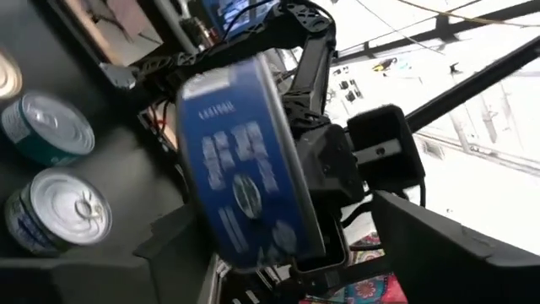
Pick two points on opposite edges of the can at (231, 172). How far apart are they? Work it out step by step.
Actual size ≈ 3.2 cm
Edges: (192, 184), (296, 153)
Size in pixels = √((296 − 192)² + (184 − 153)²) = 109 px
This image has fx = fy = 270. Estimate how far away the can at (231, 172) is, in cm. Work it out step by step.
Distance = focal length × actual size ÷ size in pixels = 270 × 3.2 ÷ 109 = 7.9 cm
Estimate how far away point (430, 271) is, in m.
0.07
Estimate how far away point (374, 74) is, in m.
3.82
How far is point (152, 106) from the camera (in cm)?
57.3
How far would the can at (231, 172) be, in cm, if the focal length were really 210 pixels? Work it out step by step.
Distance = focal length × actual size ÷ size in pixels = 210 × 3.2 ÷ 109 = 6.2 cm
